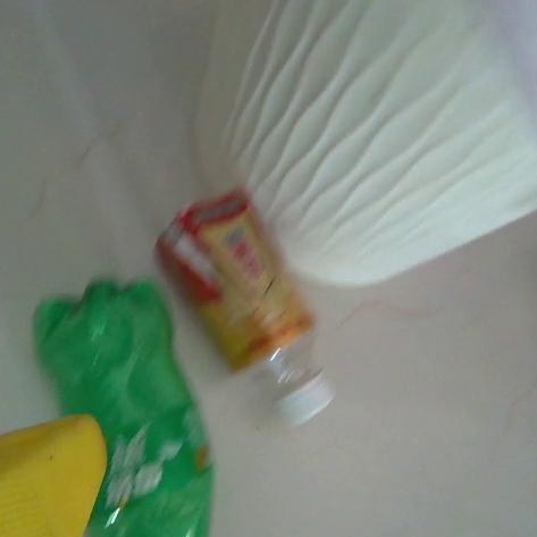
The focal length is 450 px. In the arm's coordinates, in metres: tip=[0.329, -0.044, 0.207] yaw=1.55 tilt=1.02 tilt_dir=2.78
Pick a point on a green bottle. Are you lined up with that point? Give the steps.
Green bottle: pixel (105, 341)
Going straight down, the gripper lands at: (189, 473)
Error right in the picture ≈ -0.043 m
Error up in the picture ≈ 0.052 m
Picture right, in the arm's axes = (cos(yaw), sin(yaw)) = (cos(1.55), sin(1.55)) = (0.021, 1.000)
Picture up, in the arm's axes = (-sin(yaw), cos(yaw)) = (-1.000, 0.021)
Move = error right · picture right + error up · picture up = -0.043 · (0.021, 1.000) + 0.052 · (-1.000, 0.021) = (-0.053, -0.042) m
Target = tip + move = (0.329, -0.044) + (-0.053, -0.042) = (0.276, -0.086) m
Distance to move = √((-0.053)² + (-0.042)²) = 0.068 m
Lined up (within 0.02 m)? 0.068 ≥ 0.02, so no
